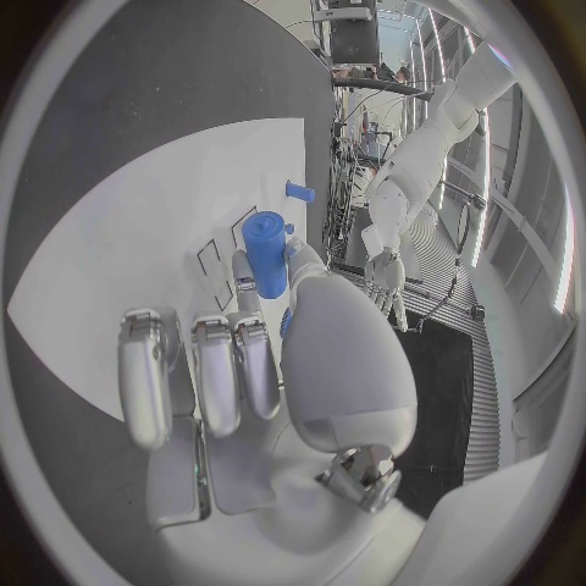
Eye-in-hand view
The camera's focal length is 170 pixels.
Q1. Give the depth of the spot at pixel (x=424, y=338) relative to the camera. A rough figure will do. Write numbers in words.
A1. ninety-one centimetres

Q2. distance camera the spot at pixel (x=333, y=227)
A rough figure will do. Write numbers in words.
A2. sixty-eight centimetres

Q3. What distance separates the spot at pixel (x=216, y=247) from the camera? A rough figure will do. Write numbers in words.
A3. fourteen centimetres

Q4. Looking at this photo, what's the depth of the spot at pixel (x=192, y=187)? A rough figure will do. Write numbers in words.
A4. ten centimetres

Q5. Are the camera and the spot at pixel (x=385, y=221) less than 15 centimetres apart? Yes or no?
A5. no

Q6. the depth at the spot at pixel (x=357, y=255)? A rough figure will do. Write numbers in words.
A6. seventy-four centimetres

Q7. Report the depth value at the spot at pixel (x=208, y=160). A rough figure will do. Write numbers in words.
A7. eleven centimetres

